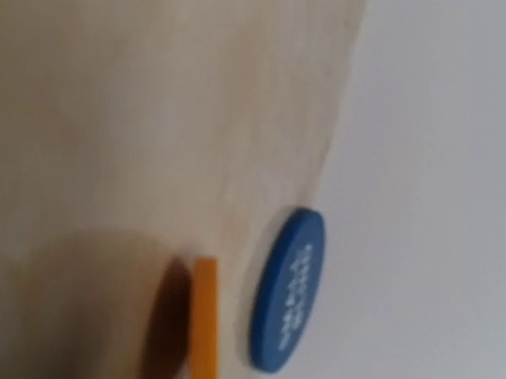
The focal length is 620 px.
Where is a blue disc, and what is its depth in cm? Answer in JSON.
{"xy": [292, 269], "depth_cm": 16.2}
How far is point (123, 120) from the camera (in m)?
0.085
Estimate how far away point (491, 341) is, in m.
0.177
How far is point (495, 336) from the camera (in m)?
0.177
